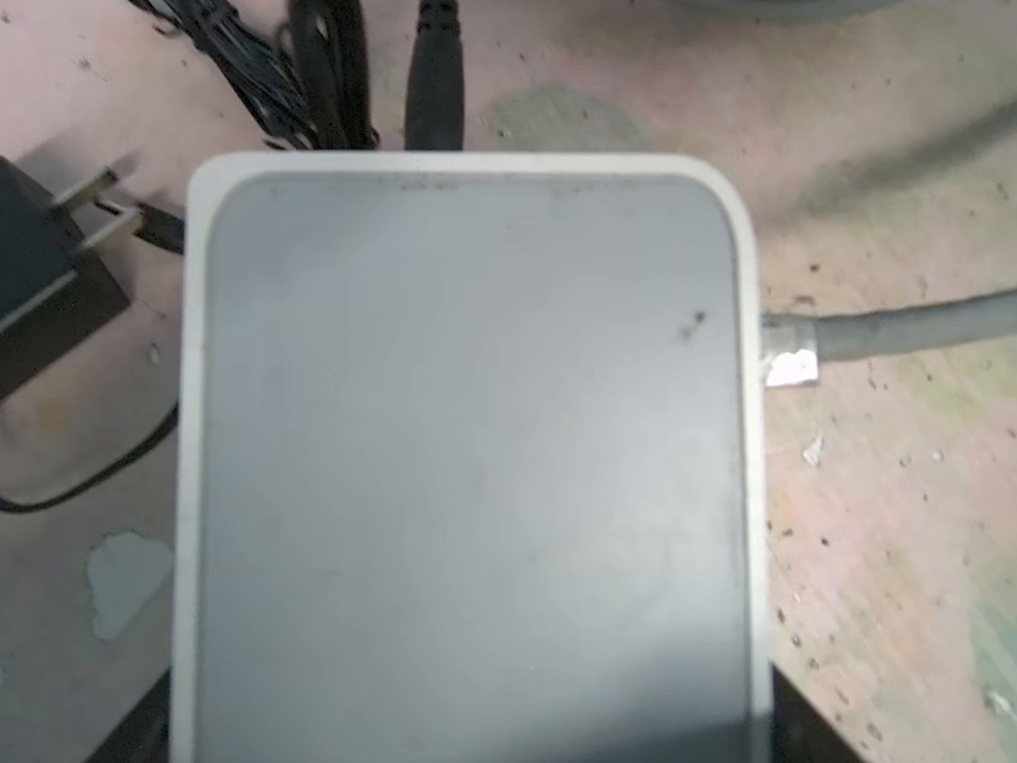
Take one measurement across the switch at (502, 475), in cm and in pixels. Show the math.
Physical size ≈ 7.0 cm
Edge pixels: (179, 475), (765, 475)
Apparent size = 765 - 179 = 586 px
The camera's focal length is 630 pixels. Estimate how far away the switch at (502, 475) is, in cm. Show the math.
Depth = focal length × physical size / apparent size = 630 × 7.0 / 586 = 7.5 cm
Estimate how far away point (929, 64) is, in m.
0.18
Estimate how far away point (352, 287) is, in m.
0.08
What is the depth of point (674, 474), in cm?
7.6
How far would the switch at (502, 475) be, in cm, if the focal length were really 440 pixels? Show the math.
Depth = focal length × physical size / apparent size = 440 × 7.0 / 586 = 5.3 cm
